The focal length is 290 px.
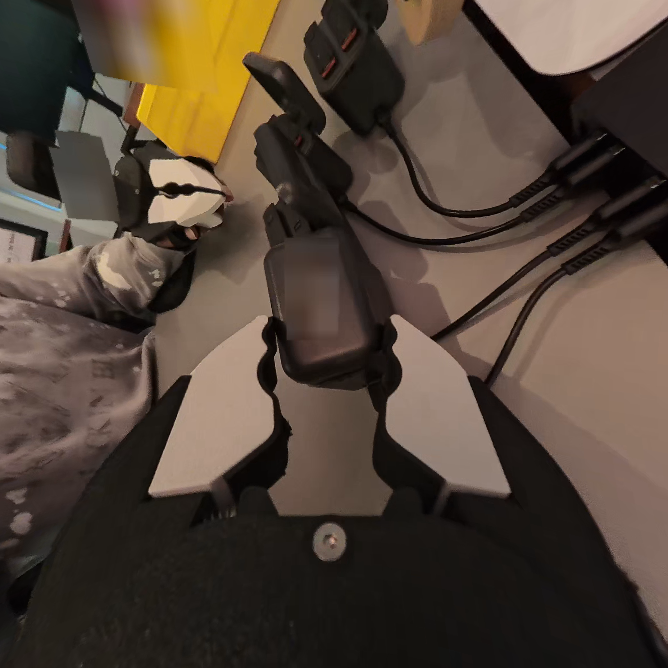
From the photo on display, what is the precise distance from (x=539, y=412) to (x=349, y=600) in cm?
12.7

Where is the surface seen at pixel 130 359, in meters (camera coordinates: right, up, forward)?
(-0.359, -0.045, 0.504)

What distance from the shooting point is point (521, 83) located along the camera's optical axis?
167 millimetres

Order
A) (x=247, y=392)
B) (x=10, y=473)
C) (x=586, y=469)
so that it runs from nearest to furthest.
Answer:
(x=247, y=392), (x=586, y=469), (x=10, y=473)

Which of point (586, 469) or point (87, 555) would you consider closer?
point (87, 555)

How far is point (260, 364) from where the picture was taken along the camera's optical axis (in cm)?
9.6

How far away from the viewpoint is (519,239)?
0.495 ft

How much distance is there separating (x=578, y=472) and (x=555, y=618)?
0.106m

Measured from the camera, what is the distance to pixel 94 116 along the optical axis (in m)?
3.044

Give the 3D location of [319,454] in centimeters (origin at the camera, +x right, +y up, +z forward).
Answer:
(-1.1, -9.0, 21.5)

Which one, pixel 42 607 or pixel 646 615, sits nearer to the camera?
pixel 42 607

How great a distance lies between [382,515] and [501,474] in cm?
2.9

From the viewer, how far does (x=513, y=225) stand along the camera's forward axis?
0.141m

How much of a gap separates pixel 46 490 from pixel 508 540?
51.7 cm

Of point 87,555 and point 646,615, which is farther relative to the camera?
point 646,615

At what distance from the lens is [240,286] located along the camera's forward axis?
0.345m

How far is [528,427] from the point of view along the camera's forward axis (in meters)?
0.134

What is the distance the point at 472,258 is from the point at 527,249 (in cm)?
2.6

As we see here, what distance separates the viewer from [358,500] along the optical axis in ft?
0.612

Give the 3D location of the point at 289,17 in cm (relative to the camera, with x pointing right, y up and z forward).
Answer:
(-5.9, 40.9, 37.8)

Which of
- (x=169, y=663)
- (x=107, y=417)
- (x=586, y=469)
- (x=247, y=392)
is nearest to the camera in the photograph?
(x=169, y=663)

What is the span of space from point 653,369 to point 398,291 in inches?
4.76

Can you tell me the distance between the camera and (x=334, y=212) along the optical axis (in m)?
0.164
